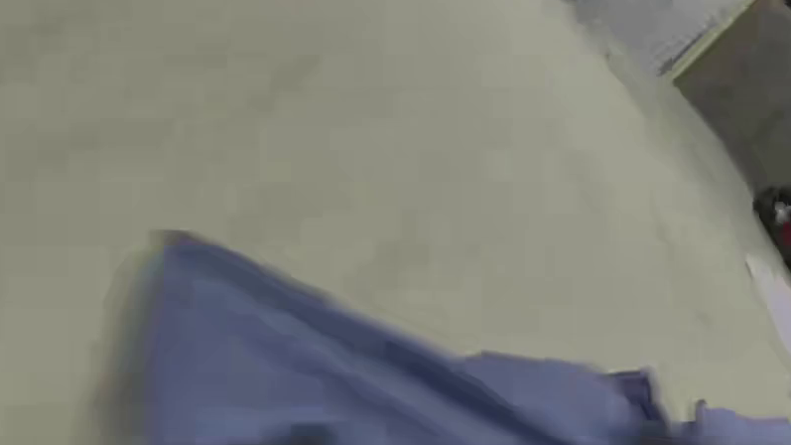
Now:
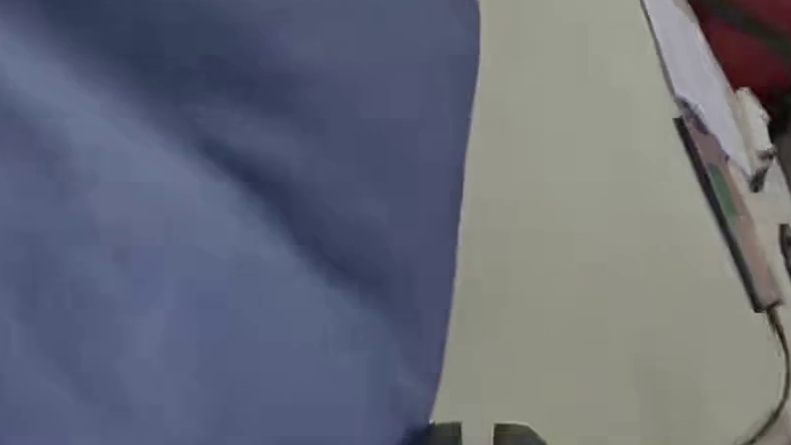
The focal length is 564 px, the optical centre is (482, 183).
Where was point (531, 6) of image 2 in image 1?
[717, 340]
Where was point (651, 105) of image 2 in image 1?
[783, 385]
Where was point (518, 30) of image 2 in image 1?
[717, 364]
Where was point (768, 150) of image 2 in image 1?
out of view
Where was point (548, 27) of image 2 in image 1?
[727, 353]
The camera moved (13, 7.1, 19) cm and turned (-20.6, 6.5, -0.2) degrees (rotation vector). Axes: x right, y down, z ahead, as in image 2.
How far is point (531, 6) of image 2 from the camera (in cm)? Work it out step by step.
In image 1: (717, 340)
Lens distortion: too large to triangulate
Estimated depth ≈ 33.1 cm
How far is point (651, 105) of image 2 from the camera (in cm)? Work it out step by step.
In image 1: (783, 385)
Lens distortion: too large to triangulate
Estimated depth ≈ 41.1 cm
